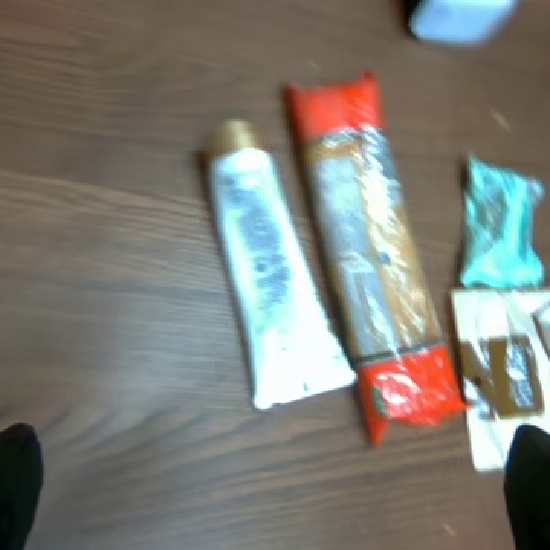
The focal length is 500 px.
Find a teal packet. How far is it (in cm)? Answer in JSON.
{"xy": [503, 193], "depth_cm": 45.3}
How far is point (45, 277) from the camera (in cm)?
35.2
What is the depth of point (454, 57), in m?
0.512
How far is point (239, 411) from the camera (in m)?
0.374
